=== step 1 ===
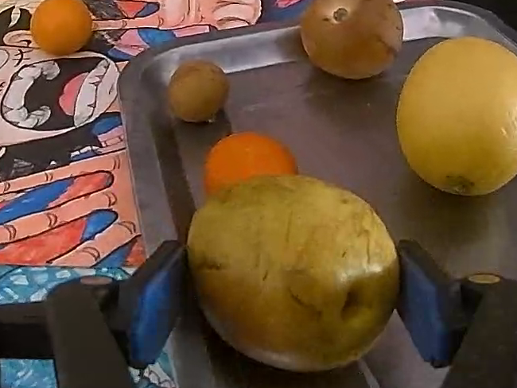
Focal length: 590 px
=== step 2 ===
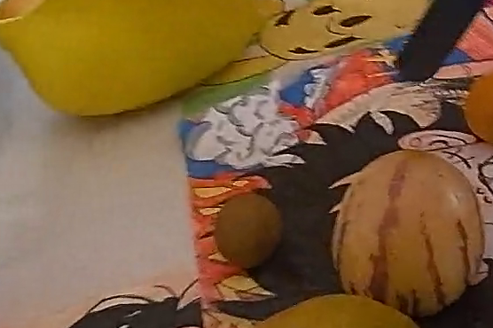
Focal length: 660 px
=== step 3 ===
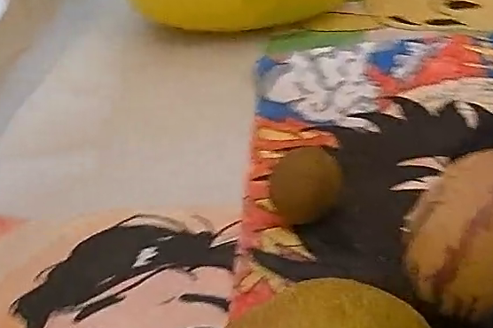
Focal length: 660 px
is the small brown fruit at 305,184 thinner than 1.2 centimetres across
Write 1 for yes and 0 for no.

0

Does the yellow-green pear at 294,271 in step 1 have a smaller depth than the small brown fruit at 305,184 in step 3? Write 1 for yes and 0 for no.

1

